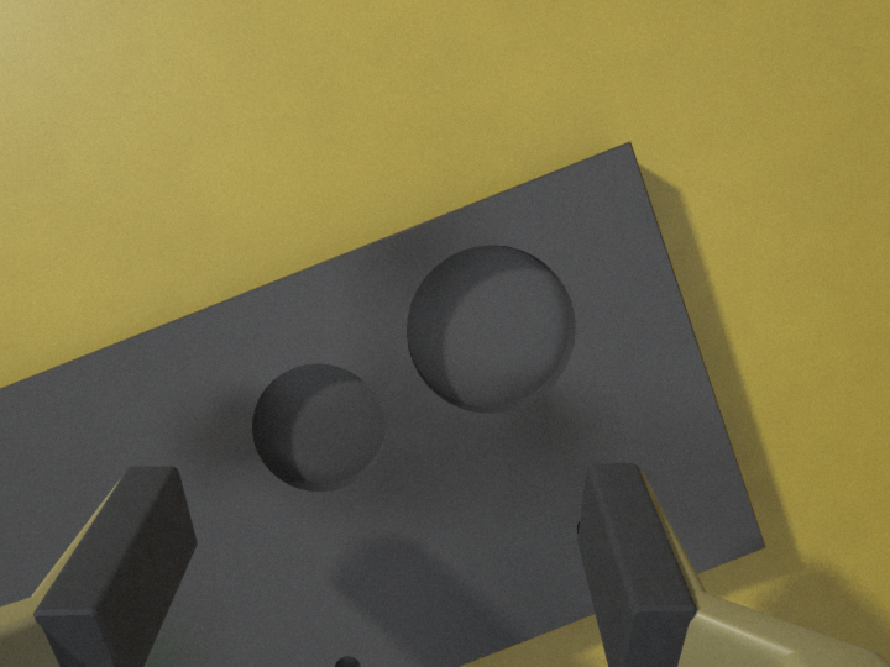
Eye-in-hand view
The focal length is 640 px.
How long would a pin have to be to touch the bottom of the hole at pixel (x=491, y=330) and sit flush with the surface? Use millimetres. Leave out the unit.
6
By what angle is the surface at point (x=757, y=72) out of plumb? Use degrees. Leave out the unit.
90
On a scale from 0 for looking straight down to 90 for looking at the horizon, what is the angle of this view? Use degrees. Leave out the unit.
8
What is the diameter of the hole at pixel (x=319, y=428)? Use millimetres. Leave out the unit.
28
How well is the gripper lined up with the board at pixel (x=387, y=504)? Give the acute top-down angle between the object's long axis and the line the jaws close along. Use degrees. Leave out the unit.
21
